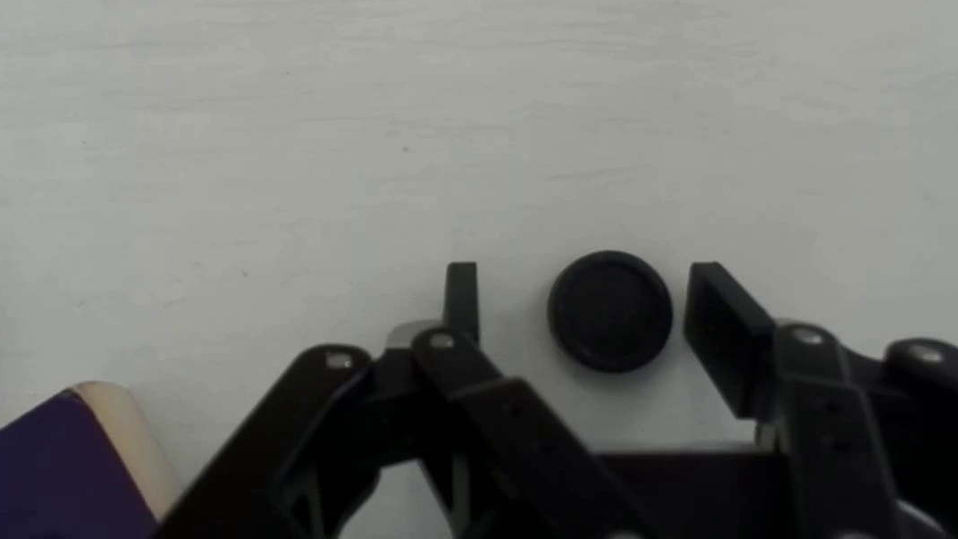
**Edge to edge, how wide is the dark blue circle at pixel [610, 313]? [cm]**
approx. 3.2 cm

**Identify the one closer to the camera: the purple book at pixel [28, 476] or the dark blue circle at pixel [610, 313].**
the purple book

